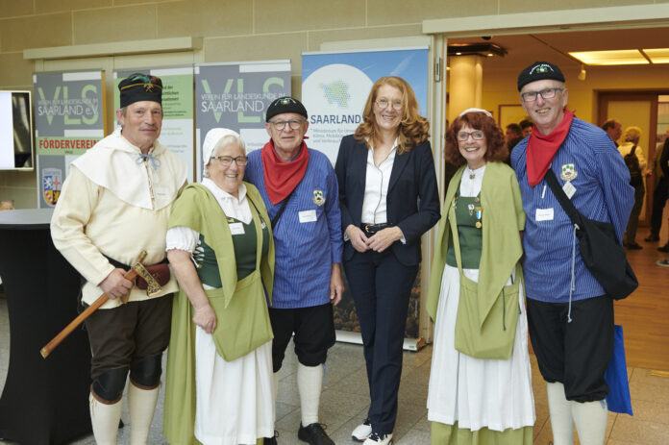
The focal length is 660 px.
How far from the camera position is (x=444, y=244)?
3.01m

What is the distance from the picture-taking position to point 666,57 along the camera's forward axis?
36.1ft

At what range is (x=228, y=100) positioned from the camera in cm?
547

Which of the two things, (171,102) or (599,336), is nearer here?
(599,336)

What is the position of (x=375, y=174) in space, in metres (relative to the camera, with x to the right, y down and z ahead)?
(0.20, -0.23, 3.18)

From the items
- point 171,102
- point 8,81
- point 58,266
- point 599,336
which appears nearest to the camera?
point 599,336

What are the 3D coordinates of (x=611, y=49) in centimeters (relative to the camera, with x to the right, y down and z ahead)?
(430, -268, 1016)

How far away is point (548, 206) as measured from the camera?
2.70m

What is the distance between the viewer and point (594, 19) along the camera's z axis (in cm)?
434

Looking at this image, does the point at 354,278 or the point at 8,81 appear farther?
the point at 8,81

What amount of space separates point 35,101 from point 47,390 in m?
4.15

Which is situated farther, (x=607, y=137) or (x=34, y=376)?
(x=34, y=376)

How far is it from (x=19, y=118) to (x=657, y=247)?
9129 mm

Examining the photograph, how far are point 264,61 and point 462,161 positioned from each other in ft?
9.04

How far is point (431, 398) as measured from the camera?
2.99 metres

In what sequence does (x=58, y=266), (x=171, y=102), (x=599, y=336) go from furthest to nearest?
(x=171, y=102) → (x=58, y=266) → (x=599, y=336)

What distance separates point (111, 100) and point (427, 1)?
126 inches

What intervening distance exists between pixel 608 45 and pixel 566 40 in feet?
3.09

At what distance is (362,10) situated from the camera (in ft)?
16.7

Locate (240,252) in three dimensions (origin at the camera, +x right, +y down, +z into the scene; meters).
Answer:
(-0.39, 0.12, 2.75)

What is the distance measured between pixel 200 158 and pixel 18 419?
2.86 m

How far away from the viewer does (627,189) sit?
2.65 m

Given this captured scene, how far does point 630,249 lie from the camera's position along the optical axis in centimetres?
1009
